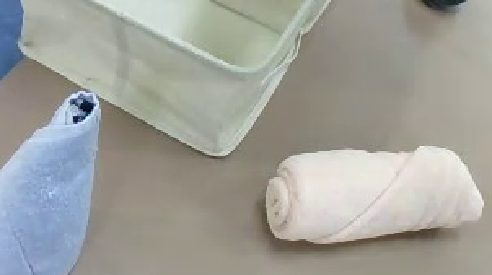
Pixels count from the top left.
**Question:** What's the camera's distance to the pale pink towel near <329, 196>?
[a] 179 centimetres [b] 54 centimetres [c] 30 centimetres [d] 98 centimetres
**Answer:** [b] 54 centimetres

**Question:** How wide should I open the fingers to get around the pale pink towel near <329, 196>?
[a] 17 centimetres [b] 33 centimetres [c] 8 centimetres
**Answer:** [c] 8 centimetres

